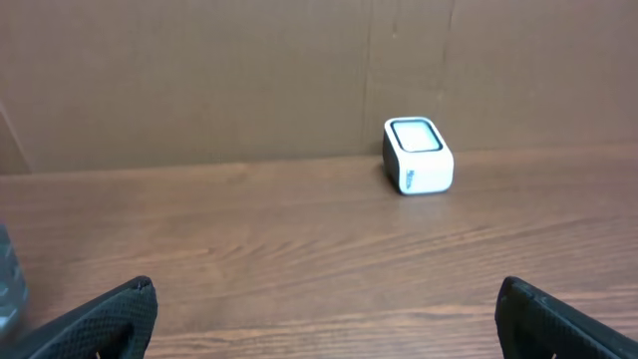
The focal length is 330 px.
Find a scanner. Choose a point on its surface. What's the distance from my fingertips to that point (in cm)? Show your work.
Where the fingertips would meet: at (316, 295), depth ≈ 9.5 cm
Scanner: at (418, 155), depth ≈ 50.1 cm
Ahead = object depth - fingertip depth = 50.1 - 9.5 = 40.6 cm
Right of the fingertips ≈ 15.3 cm
Down from the fingertips ≈ -7.3 cm
Straight-line distance = √(ahead² + right² + down²) = √(40.6² + 15.3² + (-7.3)²) = 44.0 cm
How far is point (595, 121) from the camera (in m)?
0.685
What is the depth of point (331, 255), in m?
0.396
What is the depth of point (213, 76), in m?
0.569
